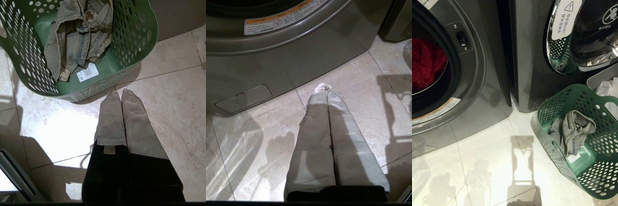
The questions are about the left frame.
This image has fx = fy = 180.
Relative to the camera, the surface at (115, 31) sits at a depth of 557 mm.
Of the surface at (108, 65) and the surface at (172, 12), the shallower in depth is the surface at (172, 12).
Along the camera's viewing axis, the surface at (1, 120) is 637 mm out.
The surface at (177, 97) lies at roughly 672 mm from the camera.
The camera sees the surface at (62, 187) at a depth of 618 mm.
